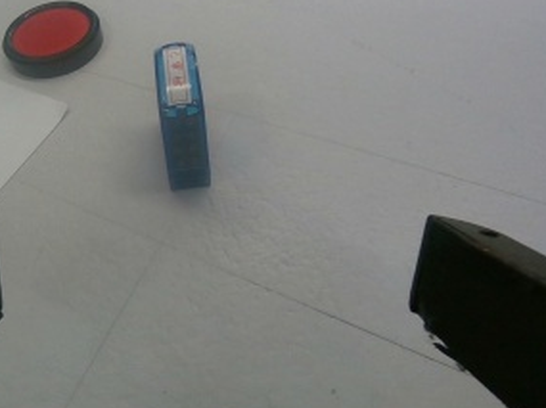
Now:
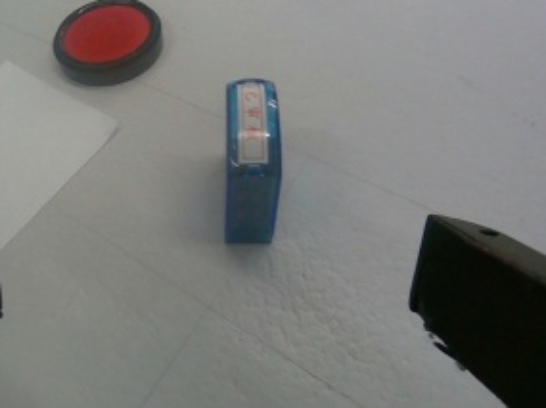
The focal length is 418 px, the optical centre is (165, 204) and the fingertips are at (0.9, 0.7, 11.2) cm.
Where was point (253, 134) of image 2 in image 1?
[178, 84]
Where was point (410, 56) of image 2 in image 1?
[313, 28]
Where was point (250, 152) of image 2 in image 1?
[176, 97]
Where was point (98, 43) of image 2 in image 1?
[44, 40]
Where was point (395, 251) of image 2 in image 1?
[313, 179]
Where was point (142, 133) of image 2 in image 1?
[91, 112]
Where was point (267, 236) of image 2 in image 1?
[205, 179]
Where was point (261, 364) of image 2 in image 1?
[210, 281]
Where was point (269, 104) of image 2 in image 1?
[189, 60]
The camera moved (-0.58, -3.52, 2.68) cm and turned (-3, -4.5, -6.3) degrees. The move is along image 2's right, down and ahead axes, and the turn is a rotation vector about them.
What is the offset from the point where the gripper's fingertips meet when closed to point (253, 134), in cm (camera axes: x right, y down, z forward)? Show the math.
In image 1: (178, 84)
Lens distortion: small
Without the rotation = (178, 84) rotated by (3, 4.5, 6.3) degrees = (226, 63)
Shift in y = 63 - 134 = -71 px
Pixels from centre = 63 - 204 = -141 px
Depth = (focal length × move down - pixels from centre × move ahead) / shift = (418 × (-3.52) - (-141) × 2.68) / (-71) = (-1471.36 - (-377.88)) / (-71) = -1093.48 / (-71) = 15.4 cm
Right of the camera = (x - centre x) × depth / focal length = (253 - 165) × 15.4 / 418 = 3.2 cm
Down from the camera = (y - centre y) × depth / focal length = (134 - 204) × 15.4 / 418 = -2.6 cm
Offset = (right, down, depth) - fingertips = (3.2, -2.6, 15.4) - (0.9, 0.7, 11.2) = (2.3, -3.3, 4.2) cm
Between the fingers? no
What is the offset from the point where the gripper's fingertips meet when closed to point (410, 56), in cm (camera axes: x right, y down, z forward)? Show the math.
In image 1: (313, 28)
Lens distortion: small
Without the rotation = (313, 28) rotated by (3, 4.5, 6.3) degrees = (376, 15)
Shift in y = 15 - 56 = -41 px
Pixels from centre = 15 - 204 = -189 px
Depth = (focal length × move down - pixels from centre × move ahead) / shift = (418 × (-3.52) - (-189) × 2.68) / (-41) = (-1471.36 - (-506.52)) / (-41) = -964.84 / (-41) = 23.5 cm
Right of the camera = (x - centre x) × depth / focal length = (410 - 165) × 23.5 / 418 = 13.8 cm
Down from the camera = (y - centre y) × depth / focal length = (56 - 204) × 23.5 / 418 = -8.3 cm
Offset = (right, down, depth) - fingertips = (13.8, -8.3, 23.5) - (0.9, 0.7, 11.2) = (12.9, -9.0, 12.3) cm
Between the fingers? no
